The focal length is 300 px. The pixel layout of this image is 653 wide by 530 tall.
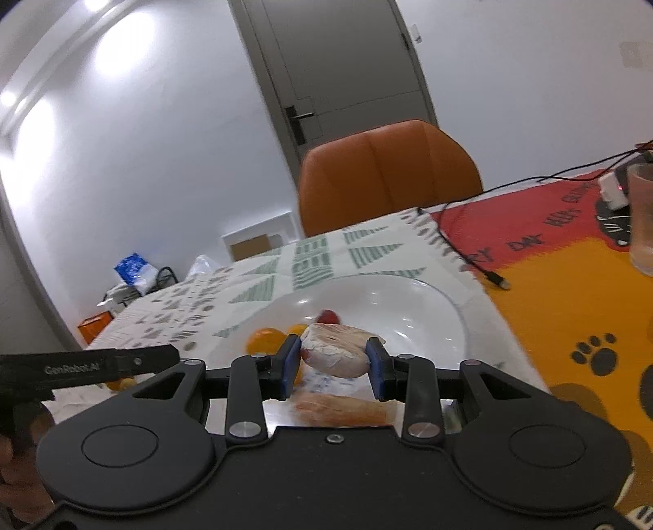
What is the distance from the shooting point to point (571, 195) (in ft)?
1.232

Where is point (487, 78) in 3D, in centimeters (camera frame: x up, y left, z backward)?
(69.2, -54.7, -84.0)

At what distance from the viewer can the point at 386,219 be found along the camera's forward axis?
51.2cm

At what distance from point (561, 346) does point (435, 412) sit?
0.184m

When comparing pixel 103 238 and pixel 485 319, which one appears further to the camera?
pixel 103 238

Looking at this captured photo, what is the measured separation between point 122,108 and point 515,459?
7.186 feet

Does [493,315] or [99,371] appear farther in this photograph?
[493,315]

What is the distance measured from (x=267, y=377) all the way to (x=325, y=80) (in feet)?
5.532

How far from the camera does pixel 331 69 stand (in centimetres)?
138.3

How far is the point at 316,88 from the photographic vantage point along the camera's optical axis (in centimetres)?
142.7

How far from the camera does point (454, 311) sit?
0.637ft

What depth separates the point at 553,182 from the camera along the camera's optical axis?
17.62 inches

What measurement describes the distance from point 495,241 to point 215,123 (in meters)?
1.641

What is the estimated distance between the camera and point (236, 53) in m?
1.314

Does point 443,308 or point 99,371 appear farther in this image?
point 443,308

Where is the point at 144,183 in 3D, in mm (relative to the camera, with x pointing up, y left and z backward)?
(543, 1204, -1593)

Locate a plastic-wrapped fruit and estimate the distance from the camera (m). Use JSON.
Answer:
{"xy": [335, 354], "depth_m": 0.119}

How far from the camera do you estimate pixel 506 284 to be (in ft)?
0.848
